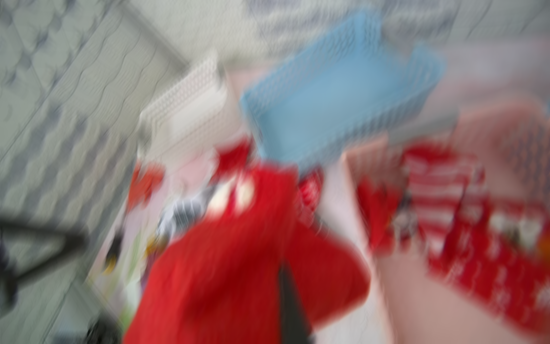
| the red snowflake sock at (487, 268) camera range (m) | 0.21 |
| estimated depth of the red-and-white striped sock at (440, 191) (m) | 0.22 |
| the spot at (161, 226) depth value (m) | 0.43 |
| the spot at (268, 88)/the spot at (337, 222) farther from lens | spot at (268, 88) |
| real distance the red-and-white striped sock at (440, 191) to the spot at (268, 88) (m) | 0.34 |
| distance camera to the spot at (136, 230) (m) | 0.54 |
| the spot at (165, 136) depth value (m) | 0.63 |
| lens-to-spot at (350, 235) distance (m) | 0.31 |
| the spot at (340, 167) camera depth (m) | 0.36 |
